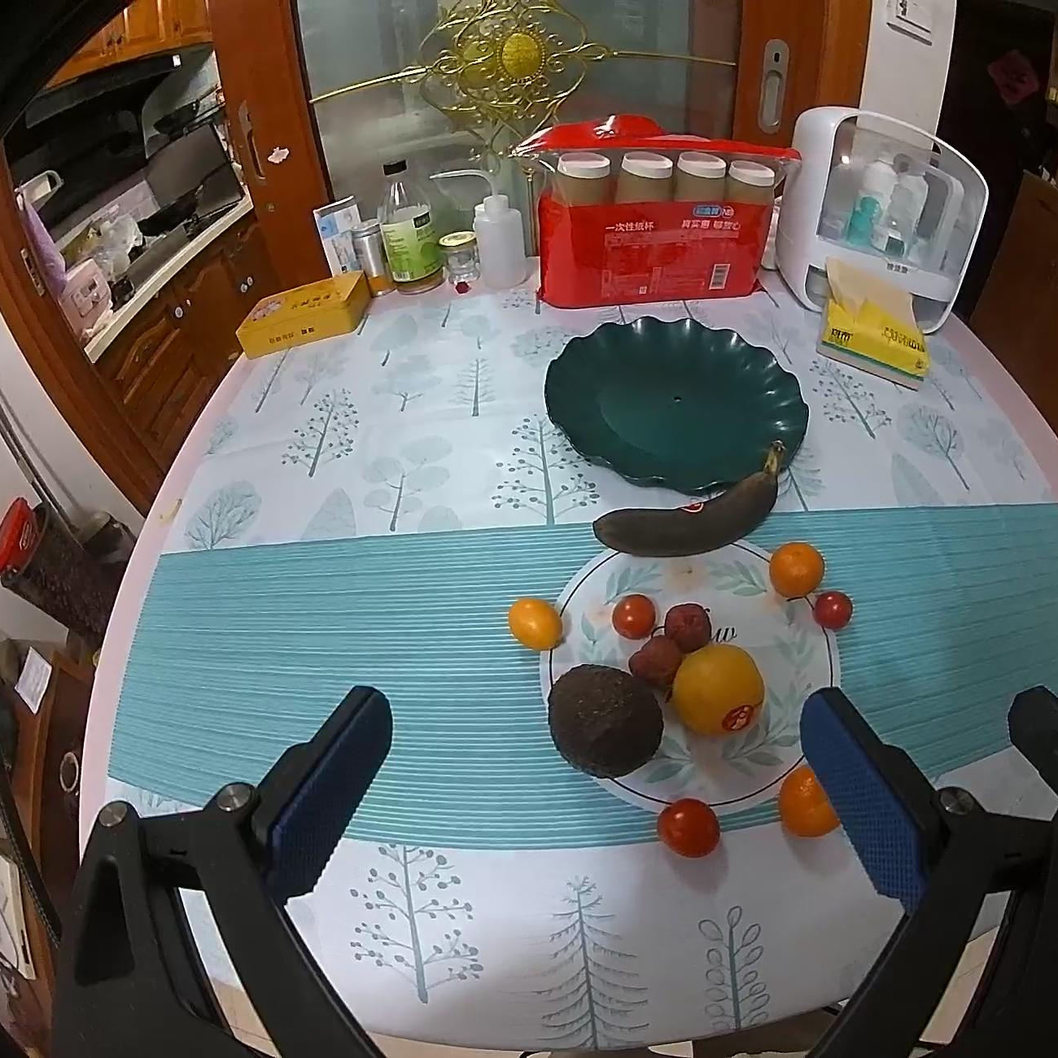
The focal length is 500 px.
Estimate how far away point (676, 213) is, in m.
0.450
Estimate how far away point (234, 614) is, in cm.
33.2
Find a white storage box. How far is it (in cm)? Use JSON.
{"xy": [890, 224], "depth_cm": 45.1}
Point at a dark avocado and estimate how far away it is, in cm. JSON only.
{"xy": [605, 720], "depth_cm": 24.0}
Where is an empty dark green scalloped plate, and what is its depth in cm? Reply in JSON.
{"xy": [675, 403], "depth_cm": 44.4}
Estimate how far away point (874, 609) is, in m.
0.333
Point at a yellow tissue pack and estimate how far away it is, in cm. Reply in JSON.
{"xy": [874, 338], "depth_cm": 45.9}
